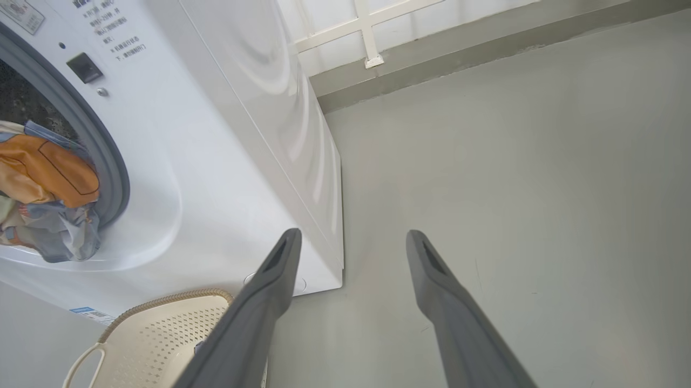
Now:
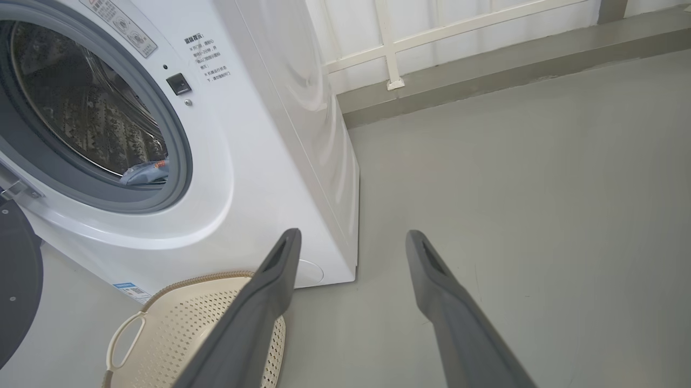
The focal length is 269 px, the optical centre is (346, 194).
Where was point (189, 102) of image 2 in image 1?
[103, 92]
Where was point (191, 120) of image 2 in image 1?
[113, 117]
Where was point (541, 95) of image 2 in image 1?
[530, 66]
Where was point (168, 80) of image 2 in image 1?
[70, 63]
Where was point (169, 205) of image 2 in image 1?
[111, 221]
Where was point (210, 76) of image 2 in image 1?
[120, 53]
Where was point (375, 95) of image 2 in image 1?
[352, 74]
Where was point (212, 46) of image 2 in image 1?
[114, 9]
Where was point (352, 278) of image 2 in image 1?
[338, 284]
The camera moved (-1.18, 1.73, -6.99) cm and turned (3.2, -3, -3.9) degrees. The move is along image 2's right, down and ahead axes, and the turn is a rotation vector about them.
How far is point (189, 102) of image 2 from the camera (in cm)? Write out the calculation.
Match in image 1: (103, 92)
Lens distortion: too large to triangulate
Estimated depth ≈ 32.0 cm
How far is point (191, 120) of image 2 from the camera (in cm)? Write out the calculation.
Match in image 1: (113, 117)
Lens distortion: too large to triangulate
Estimated depth ≈ 33.8 cm
